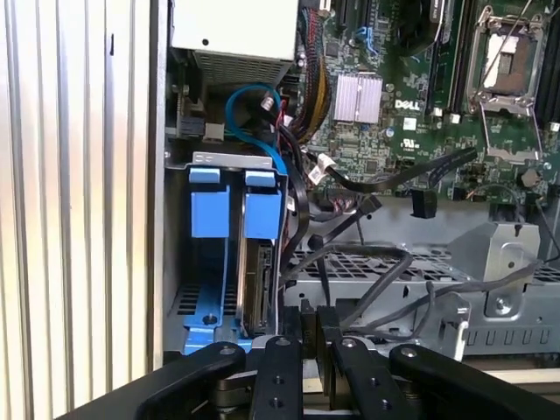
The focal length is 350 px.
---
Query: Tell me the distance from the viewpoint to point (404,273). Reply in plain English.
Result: The distance from the camera to point (404,273) comes out to 309 mm.
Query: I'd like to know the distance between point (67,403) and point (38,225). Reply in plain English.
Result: The straight-line distance between point (67,403) and point (38,225) is 195 mm.
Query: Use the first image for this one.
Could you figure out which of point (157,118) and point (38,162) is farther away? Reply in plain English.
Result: Looking at point (157,118) and point (38,162), the one further back is point (38,162).
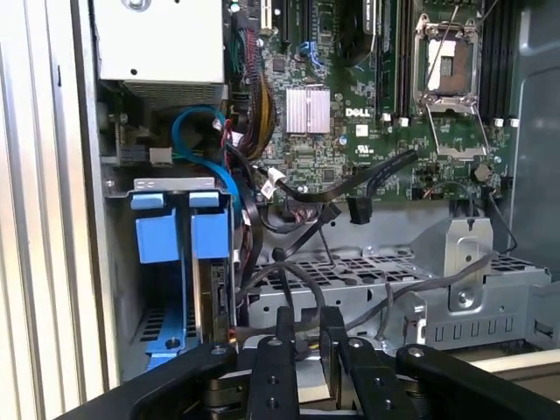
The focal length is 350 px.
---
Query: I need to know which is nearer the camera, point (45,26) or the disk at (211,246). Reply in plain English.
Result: In the depth comparison of point (45,26) and the disk at (211,246), the closer one is the disk at (211,246).
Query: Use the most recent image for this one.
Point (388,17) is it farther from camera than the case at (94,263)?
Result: Yes.
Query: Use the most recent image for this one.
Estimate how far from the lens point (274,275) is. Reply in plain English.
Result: The photo places point (274,275) at a depth of 310 mm.
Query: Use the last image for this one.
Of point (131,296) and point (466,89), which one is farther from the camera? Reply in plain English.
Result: Comparing how far point (466,89) and point (131,296) are from the camera, the farther is point (466,89).
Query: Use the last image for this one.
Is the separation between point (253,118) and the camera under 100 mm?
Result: No.
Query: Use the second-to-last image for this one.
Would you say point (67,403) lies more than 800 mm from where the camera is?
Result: No.
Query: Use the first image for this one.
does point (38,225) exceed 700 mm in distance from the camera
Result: No.
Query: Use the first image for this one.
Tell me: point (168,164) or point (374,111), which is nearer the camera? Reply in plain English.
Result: Comparing point (168,164) with point (374,111), the nearer to the camera is point (168,164).
